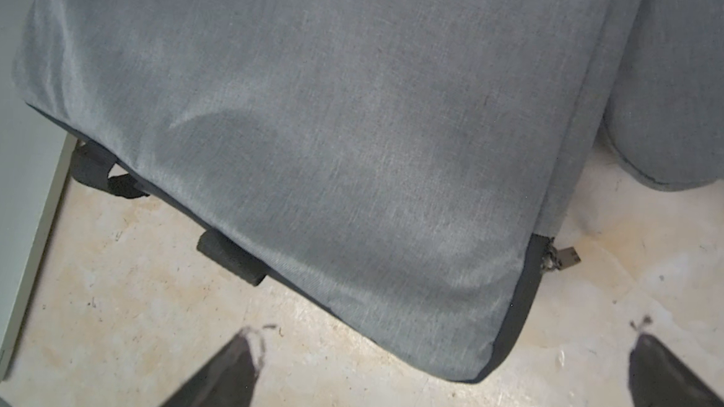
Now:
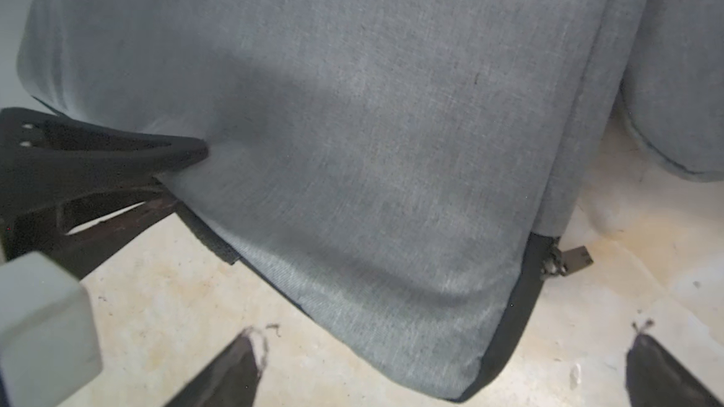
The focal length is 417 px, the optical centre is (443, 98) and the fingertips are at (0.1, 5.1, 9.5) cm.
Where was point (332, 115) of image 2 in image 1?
[346, 128]
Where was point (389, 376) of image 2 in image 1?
[413, 364]
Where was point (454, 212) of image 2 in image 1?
[464, 217]
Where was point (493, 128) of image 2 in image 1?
[501, 143]
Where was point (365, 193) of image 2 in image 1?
[378, 200]
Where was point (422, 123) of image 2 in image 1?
[435, 138]
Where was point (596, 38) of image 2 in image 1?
[587, 70]
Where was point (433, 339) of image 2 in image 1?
[452, 329]
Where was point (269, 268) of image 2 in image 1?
[298, 277]
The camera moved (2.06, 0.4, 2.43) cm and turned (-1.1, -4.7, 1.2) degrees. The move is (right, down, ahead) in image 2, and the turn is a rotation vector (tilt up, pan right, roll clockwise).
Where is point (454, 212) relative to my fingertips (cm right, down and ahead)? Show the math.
In image 1: (464, 217)
Lens distortion: small
With the camera's turn undone = (464, 217) rotated by (1.1, 4.7, -1.2) degrees = (501, 208)
Disparity in x = 501 − 454 = 47 px
Pixels from centre = 501 − 443 = 58 px
Depth = (focal length × move right − pixels from centre × move ahead) / disparity = (417 × 2.06 − 58 × 2.43) / 47 = (859.02 − 140.94) / 47 = 718.08 / 47 = 15.3 cm
Right of the camera ≈ 0.4 cm
Down from the camera ≈ 3.9 cm
Offset = (right, down, depth) − fingertips = (0.4, 3.9, 15.3) − (0.1, 5.1, 9.5) = (0.3, -1.2, 5.8) cm
Between the fingers? no
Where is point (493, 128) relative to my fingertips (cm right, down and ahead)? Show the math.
In image 1: (501, 143)
Lens distortion: small
With the camera's turn undone = (501, 143) rotated by (1.1, 4.7, -1.2) degrees = (537, 134)
Disparity in x = 537 − 493 = 44 px
Pixels from centre = 537 − 443 = 94 px
Depth = (focal length × move right − pixels from centre × move ahead) / disparity = (417 × 2.06 − 94 × 2.43) / 44 = (859.02 − 228.42) / 44 = 630.6 / 44 = 14.3 cm
Right of the camera = (x − centre x) × depth / focal length = (493 − 443) × 14.3 / 417 = 1.7 cm
Down from the camera = (y − centre y) × depth / focal length = (128 − 98) × 14.3 / 417 = 1.0 cm
Offset = (right, down, depth) − fingertips = (1.7, 1.0, 14.3) − (0.1, 5.1, 9.5) = (1.6, -4.1, 4.8) cm
Between the fingers? no
